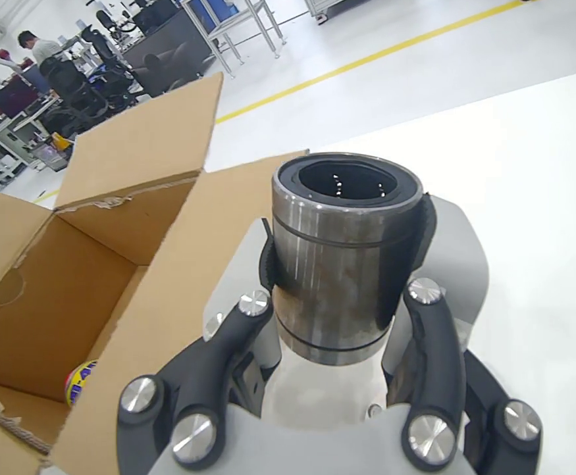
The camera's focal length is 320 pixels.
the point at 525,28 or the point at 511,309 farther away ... point at 525,28
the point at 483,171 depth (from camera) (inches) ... 13
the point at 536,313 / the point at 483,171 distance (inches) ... 7
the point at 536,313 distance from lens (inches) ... 9
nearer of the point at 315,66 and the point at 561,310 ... point at 561,310
